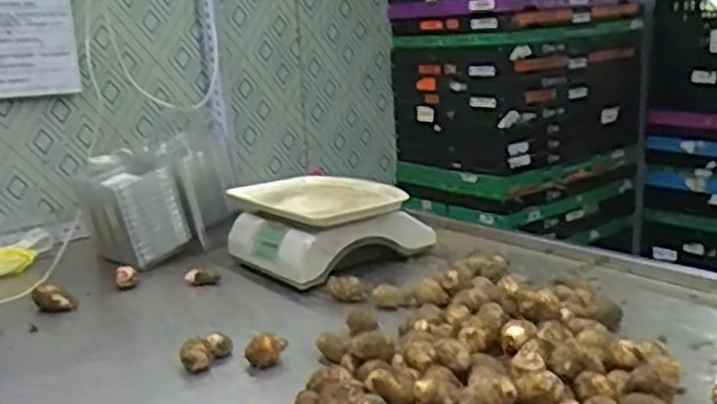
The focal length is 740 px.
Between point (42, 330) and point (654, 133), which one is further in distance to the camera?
point (654, 133)

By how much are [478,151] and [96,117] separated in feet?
3.01

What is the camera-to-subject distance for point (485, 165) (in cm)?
184.5

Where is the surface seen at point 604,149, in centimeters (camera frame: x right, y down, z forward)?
(66.7, -14.1, 204.5)

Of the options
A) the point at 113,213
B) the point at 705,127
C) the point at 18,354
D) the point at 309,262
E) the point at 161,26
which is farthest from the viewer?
the point at 705,127

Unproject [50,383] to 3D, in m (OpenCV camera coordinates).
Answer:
(-0.371, 0.218, 0.865)

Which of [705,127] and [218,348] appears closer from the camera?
[218,348]

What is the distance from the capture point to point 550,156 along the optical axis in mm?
1868

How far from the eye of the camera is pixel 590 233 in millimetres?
2037

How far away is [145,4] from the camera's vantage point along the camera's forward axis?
1508 millimetres

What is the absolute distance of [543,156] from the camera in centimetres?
185.2

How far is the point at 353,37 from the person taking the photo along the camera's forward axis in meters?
1.89

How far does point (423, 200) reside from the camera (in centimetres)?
192.3

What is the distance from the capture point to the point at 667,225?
86.24 inches

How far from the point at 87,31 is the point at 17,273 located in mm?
503

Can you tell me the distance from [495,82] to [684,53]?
0.66 meters

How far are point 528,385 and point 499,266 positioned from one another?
0.46m

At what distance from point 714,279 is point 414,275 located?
0.44m

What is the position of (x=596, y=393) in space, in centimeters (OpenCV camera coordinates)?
(23.7, 19.1, 74.3)

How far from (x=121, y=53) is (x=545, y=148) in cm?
102.3

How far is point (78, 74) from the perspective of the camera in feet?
4.88

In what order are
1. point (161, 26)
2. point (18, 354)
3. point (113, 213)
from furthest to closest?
point (161, 26) → point (113, 213) → point (18, 354)

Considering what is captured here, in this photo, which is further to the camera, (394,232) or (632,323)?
(394,232)
